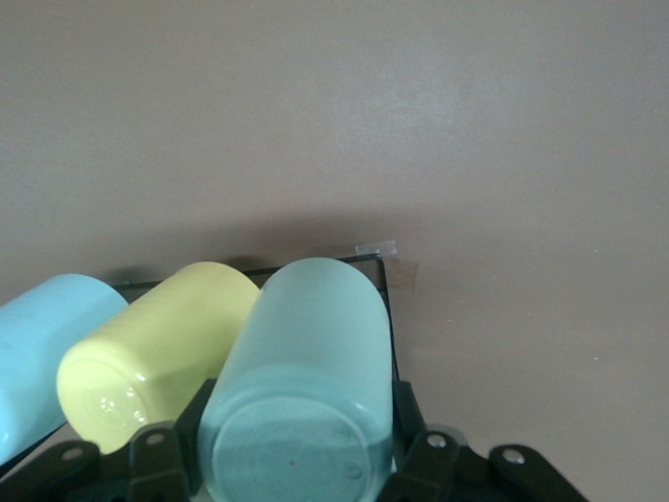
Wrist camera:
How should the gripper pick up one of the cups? Grip it gently around its sides so it doesn't get squeezed or slip.
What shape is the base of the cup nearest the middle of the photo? Round
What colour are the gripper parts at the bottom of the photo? Black
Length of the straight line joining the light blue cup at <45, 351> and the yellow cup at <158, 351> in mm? 68 mm
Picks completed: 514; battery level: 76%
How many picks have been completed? 514 picks
